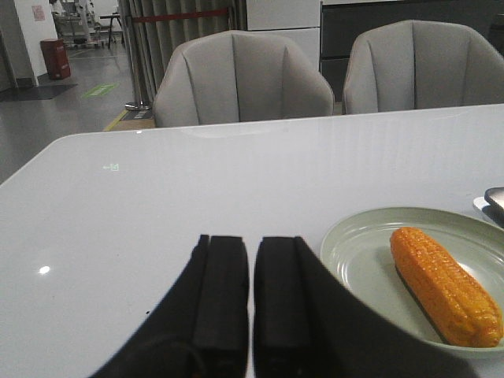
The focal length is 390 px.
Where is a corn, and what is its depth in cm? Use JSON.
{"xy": [461, 309], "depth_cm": 28.4}
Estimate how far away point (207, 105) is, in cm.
109.7
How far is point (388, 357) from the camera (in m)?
0.06
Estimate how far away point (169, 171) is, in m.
0.65
